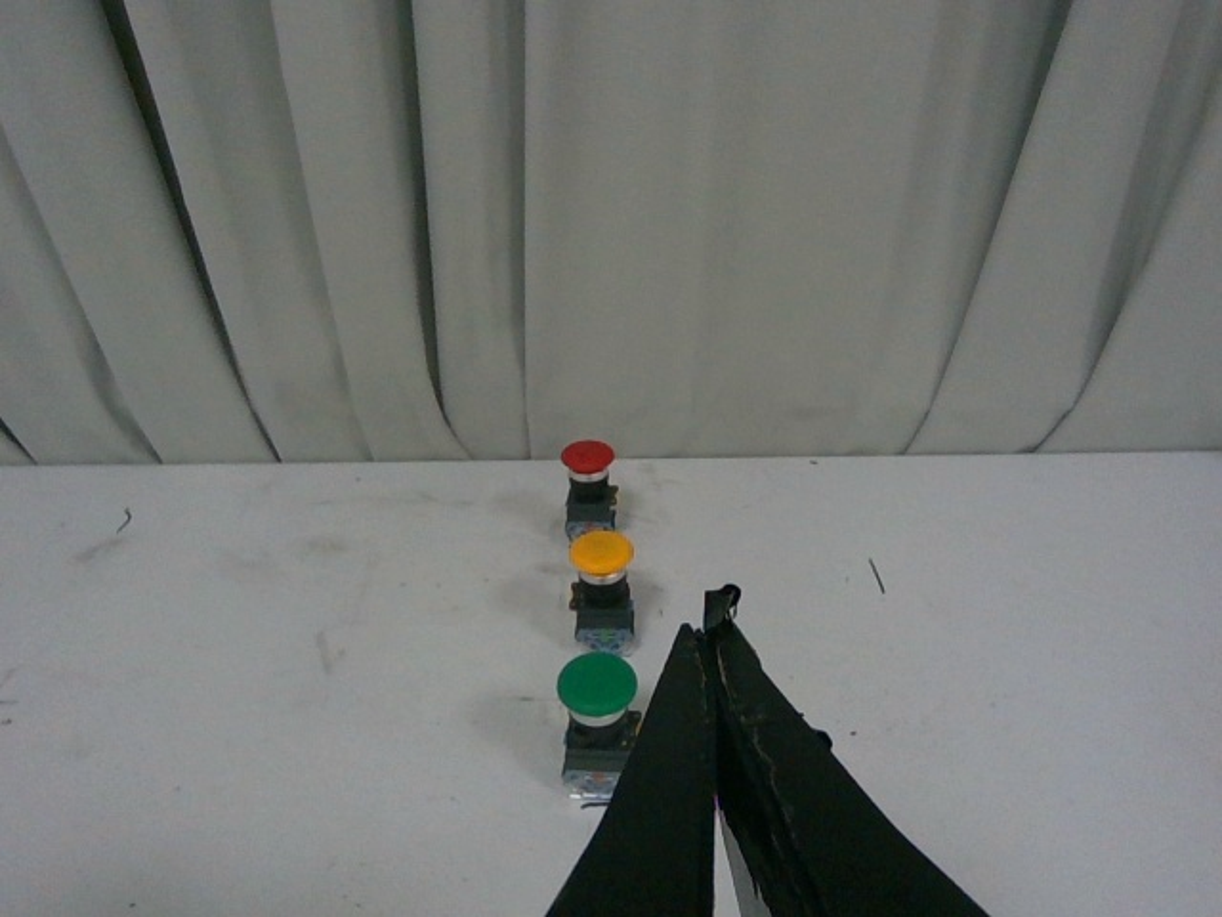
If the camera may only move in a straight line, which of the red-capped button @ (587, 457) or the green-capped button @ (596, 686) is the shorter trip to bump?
the green-capped button

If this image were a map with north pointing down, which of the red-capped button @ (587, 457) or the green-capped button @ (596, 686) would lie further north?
the green-capped button

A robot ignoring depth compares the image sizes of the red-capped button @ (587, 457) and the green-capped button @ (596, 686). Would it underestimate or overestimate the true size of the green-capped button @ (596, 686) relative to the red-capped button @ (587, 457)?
overestimate

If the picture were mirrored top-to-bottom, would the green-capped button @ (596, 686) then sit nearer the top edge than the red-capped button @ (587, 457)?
yes

